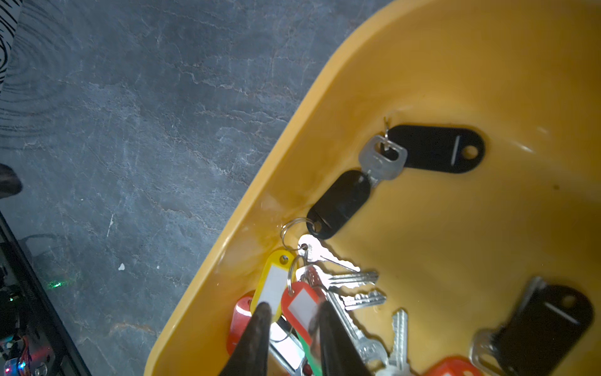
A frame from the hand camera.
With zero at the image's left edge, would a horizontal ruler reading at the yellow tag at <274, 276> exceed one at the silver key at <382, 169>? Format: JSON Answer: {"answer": "no"}
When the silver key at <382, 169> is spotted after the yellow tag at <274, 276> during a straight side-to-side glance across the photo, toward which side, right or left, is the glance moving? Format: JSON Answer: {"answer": "right"}
